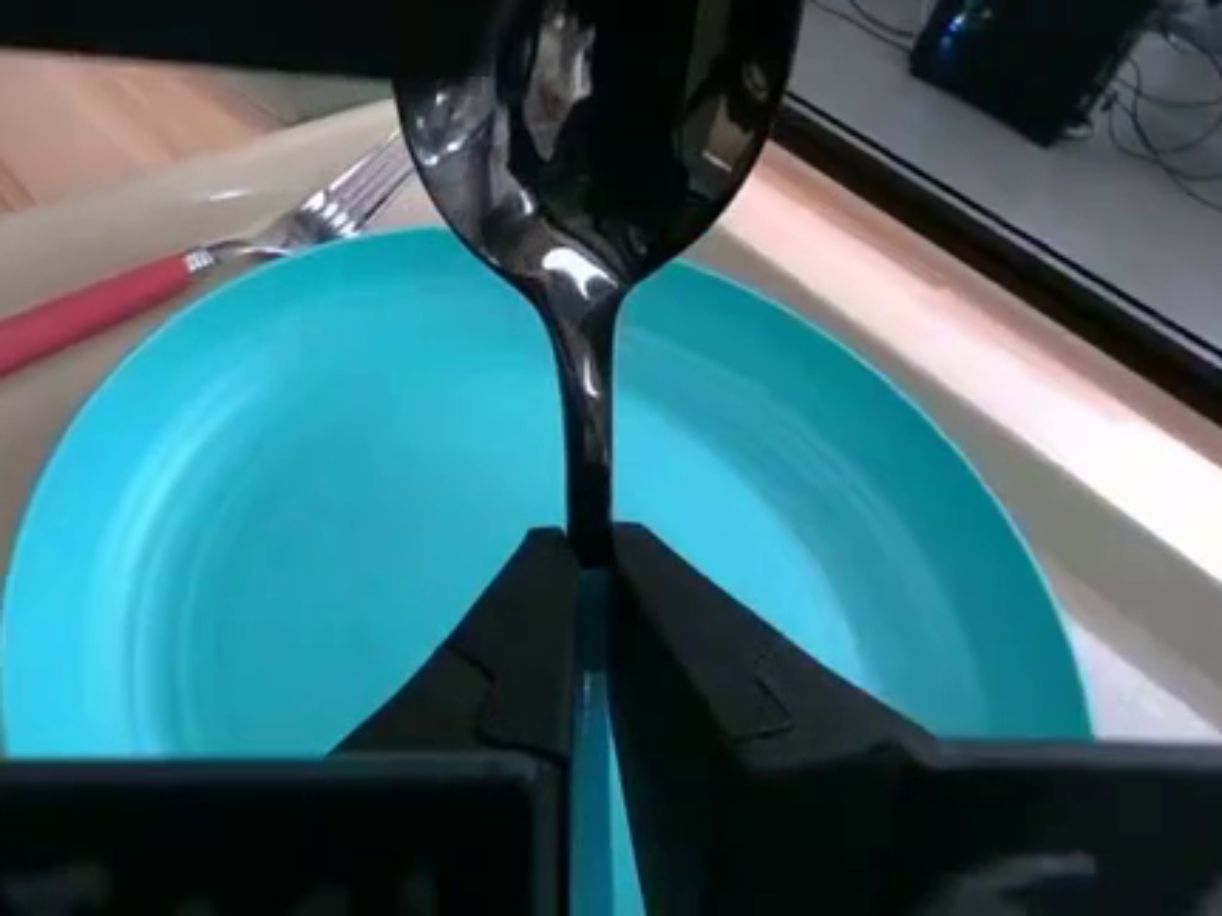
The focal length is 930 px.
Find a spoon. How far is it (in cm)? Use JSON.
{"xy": [585, 148], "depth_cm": 10.9}
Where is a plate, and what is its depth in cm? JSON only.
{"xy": [301, 477], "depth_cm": 24.8}
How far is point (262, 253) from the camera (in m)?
0.317
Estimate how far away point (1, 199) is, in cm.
32.7
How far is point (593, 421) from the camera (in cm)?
10.5
